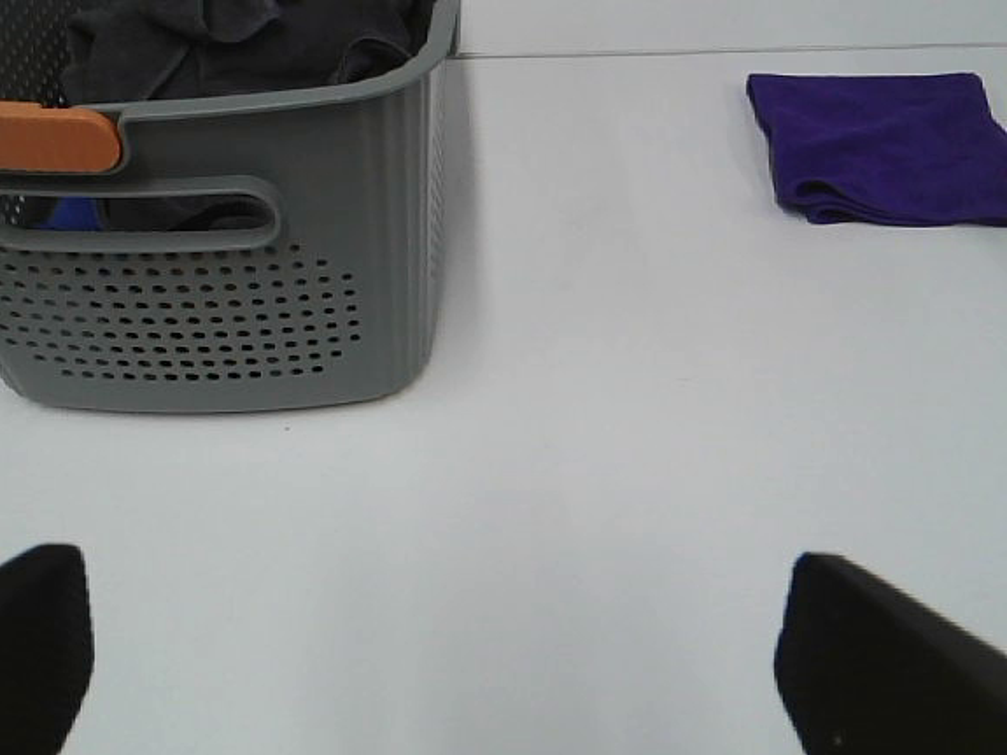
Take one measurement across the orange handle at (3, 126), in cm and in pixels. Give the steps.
Physical size ≈ 2.5 cm
Endpoints: (1, 171), (5, 103)
Size in pixels = sqrt((5 - 1)^2 + (171 - 103)^2) = 68 px
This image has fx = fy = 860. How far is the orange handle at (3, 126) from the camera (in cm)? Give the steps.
Depth = focal length * physical size / size in pixels = 860 * 2.5 / 68 = 31.6 cm
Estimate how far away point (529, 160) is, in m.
0.582
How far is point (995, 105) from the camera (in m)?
0.597
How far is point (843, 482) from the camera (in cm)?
41.1
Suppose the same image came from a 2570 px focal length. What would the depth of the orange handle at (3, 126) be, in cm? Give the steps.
Depth = focal length * physical size / size in pixels = 2570 * 2.5 / 68 = 94.5 cm
